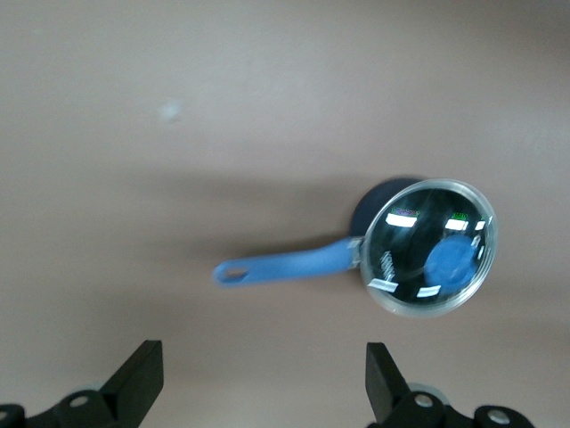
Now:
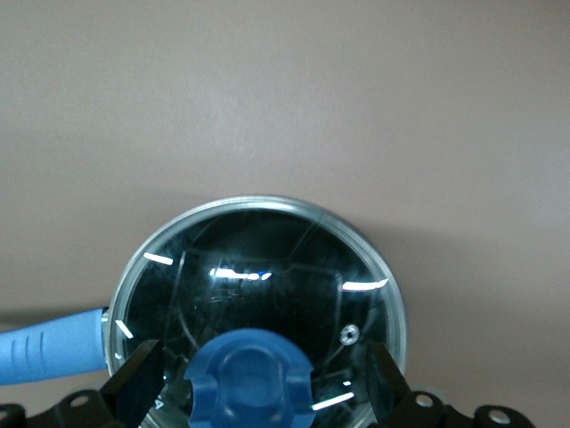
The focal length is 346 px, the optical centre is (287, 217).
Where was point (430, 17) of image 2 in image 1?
[500, 66]
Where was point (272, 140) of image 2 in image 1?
[408, 142]
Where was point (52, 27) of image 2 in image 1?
[284, 78]
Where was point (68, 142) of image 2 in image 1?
[290, 147]
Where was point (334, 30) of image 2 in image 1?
[446, 76]
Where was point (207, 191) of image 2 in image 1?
[370, 173]
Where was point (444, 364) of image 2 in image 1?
[495, 265]
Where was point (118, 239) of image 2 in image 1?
[318, 204]
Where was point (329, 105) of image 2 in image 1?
[441, 120]
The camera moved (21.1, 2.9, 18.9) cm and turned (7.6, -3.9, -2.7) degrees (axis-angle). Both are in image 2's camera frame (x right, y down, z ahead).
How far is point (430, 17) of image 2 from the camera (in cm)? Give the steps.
Same point in image 1: (500, 66)
Lens distortion: small
Without the rotation = (500, 66) rotated by (-7.6, 3.9, 2.7) degrees = (529, 123)
Shift in y = 123 - 17 = 106 px
Pixels from centre = 123 - 217 = -94 px
Depth = (focal length * move down - pixels from centre * move ahead) / shift = (346 * 2.9 - (-94) * 18.9) / 106 = (1003.4 - (-1776.6)) / 106 = 2780 / 106 = 26.2 cm
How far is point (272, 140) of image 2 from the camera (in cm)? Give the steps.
Same point in image 1: (408, 142)
Lens distortion: small
Without the rotation = (408, 142) rotated by (-7.6, 3.9, 2.7) degrees = (435, 194)
Shift in x = 435 - 272 = 163 px
Pixels from centre = 435 - 287 = 148 px
Depth = (focal length * move right - pixels from centre * move ahead) / shift = (346 * 21.1 - 148 * 18.9) / 163 = (7300.6 - 2797.2) / 163 = 4503.4 / 163 = 27.6 cm
